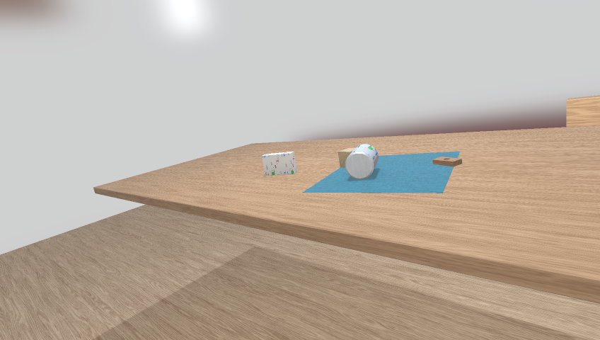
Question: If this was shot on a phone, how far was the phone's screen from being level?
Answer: approximately 78°

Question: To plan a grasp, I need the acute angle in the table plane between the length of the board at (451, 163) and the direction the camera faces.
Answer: approximately 25°

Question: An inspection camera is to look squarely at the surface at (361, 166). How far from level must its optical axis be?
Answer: approximately 0°

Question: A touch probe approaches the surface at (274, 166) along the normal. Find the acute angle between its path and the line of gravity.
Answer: approximately 90°

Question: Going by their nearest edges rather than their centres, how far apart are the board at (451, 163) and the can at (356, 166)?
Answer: approximately 0.141 m

